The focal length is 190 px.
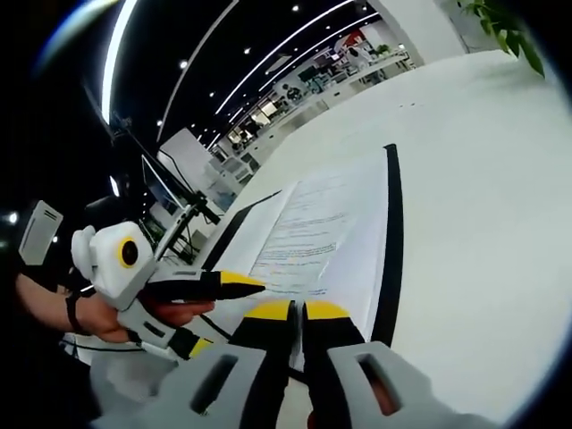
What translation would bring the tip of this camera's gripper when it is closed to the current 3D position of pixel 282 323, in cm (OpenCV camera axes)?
(-0.9, -1.3, -4.8)

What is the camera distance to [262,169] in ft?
2.706

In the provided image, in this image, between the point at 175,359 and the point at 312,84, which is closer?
the point at 175,359

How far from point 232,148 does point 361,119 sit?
538.1 centimetres

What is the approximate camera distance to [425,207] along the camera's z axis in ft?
0.482

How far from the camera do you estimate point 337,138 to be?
1.479ft

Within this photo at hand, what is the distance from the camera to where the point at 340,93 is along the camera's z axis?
1820 mm

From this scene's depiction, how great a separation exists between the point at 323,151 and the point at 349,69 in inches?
172.85

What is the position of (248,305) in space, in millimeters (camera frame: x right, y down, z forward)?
(-55, 106, 210)

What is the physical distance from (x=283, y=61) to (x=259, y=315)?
6.627m

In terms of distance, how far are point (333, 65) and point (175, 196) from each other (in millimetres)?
4888

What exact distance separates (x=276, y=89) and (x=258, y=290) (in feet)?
20.030

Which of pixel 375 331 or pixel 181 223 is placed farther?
pixel 181 223

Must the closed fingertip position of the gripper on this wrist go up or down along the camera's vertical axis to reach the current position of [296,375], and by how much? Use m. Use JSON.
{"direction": "down", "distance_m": 0.067}

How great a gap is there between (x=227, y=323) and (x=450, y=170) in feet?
1.071

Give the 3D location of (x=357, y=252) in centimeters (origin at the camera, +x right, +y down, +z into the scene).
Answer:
(5.8, 3.0, 16.1)

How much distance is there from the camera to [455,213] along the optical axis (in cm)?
11.9

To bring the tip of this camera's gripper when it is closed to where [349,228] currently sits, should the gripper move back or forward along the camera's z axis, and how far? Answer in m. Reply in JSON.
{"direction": "forward", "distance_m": 0.066}

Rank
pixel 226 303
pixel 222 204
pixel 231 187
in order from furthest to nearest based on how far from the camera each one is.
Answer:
1. pixel 222 204
2. pixel 231 187
3. pixel 226 303

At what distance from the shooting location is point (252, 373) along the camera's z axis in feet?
0.144

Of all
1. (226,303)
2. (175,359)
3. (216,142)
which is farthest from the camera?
(216,142)

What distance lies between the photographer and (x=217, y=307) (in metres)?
0.259

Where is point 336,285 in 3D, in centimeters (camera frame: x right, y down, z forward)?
(3.6, 5.6, 15.0)

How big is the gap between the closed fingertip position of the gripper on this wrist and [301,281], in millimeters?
57

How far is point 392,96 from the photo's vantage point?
42.8 cm

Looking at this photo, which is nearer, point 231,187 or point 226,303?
point 226,303

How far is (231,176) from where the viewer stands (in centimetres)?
339.7
